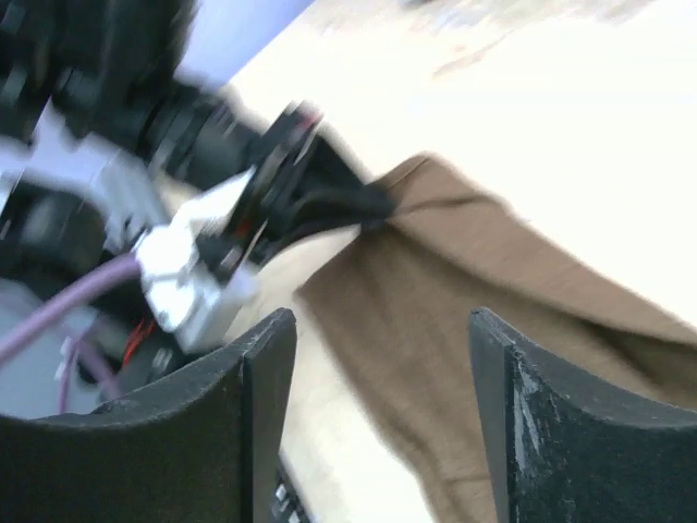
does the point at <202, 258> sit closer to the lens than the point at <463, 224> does Yes
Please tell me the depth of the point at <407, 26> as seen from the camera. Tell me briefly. The depth is 49.1cm.
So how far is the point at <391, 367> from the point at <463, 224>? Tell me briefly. Looks like 10.8cm.
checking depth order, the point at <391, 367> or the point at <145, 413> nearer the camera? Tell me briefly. The point at <145, 413> is nearer.
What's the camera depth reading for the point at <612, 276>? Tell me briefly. Approximately 27.2cm.
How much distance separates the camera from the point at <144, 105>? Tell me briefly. Estimated at 25.9cm.
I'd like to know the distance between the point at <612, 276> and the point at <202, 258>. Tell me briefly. My estimate is 23.1cm.
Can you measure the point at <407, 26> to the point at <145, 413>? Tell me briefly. They're about 50.7cm apart.
